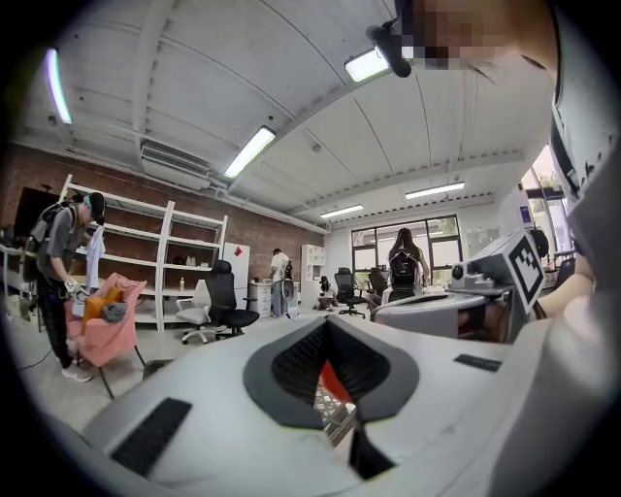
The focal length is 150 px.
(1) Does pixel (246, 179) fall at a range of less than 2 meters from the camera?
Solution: no
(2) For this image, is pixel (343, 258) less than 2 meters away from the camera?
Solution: no
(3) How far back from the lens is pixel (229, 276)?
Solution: approximately 1.81 meters
